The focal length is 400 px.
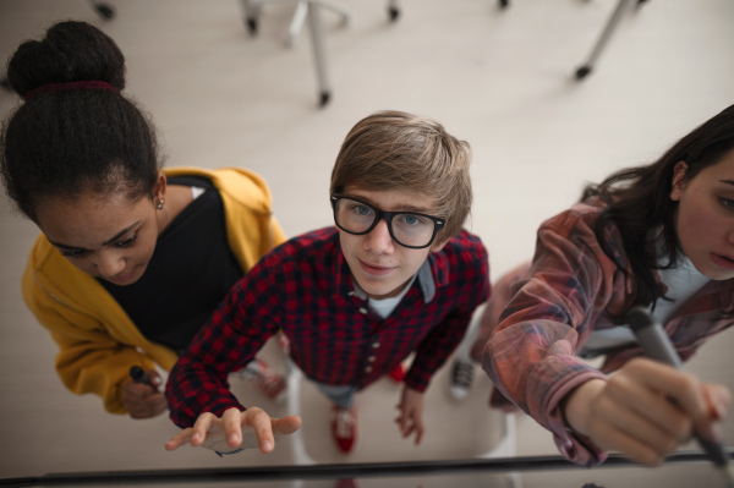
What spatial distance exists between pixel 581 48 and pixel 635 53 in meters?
0.35

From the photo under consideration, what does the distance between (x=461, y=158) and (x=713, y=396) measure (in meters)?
0.43

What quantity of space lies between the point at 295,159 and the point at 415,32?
3.03 feet

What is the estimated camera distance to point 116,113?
627mm

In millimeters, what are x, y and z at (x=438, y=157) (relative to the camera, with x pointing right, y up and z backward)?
(106, 128, -597)

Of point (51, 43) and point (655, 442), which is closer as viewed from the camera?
point (655, 442)

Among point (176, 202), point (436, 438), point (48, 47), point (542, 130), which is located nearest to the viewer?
point (48, 47)

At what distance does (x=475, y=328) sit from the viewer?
1351mm

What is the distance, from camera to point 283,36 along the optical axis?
1938 mm

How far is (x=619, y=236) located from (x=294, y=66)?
1.61m

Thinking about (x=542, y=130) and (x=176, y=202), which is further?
(x=542, y=130)

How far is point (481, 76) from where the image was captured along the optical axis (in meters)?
1.75

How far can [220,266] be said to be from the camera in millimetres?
916

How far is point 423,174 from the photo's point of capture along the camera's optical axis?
1.90ft

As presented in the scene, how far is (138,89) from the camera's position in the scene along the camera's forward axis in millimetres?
1068

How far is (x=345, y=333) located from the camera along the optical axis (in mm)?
837

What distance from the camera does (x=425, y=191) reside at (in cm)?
58

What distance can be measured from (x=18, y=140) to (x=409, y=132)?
0.56 metres

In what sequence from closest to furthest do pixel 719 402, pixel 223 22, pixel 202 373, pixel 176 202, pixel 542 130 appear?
pixel 719 402 < pixel 202 373 < pixel 176 202 < pixel 542 130 < pixel 223 22

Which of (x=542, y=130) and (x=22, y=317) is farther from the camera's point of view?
(x=542, y=130)

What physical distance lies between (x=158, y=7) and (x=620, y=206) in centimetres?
174

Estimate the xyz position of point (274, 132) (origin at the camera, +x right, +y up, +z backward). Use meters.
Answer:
(-0.37, 0.44, -1.61)

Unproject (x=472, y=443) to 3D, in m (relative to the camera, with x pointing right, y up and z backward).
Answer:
(0.30, -0.56, -1.13)
